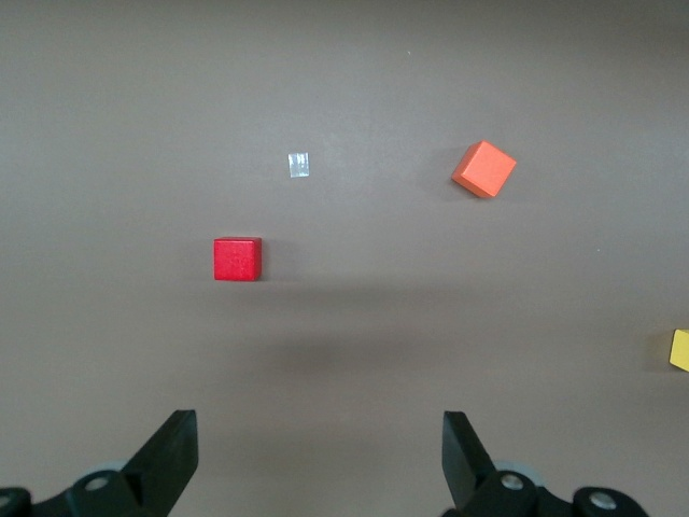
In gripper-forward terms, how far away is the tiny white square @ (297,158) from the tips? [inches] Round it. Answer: 15 in
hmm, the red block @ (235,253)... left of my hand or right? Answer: Left
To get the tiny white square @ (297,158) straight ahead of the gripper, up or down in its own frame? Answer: Up
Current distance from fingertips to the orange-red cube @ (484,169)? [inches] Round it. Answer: 16 in
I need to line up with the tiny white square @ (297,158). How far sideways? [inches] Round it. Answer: Left: 2 in
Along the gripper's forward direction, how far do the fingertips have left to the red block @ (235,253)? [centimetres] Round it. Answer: 33 cm
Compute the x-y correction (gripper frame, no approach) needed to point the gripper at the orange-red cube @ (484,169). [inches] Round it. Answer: Right: 7 in; up: 6 in
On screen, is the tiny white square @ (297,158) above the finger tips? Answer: Yes
